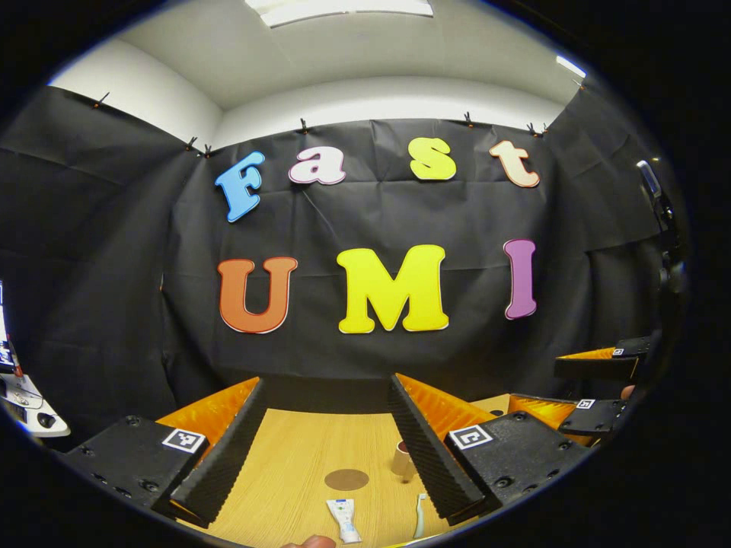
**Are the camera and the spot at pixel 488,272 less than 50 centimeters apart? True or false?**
false

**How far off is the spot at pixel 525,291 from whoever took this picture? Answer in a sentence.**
It's 71.6 centimeters away.

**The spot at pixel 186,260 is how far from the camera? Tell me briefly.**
About 73.8 centimeters from the camera.

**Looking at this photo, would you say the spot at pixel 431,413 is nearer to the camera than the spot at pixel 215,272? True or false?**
true

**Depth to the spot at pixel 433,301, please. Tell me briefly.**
Estimated at 74.8 centimeters.

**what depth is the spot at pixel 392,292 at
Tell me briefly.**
About 75.8 centimeters from the camera.

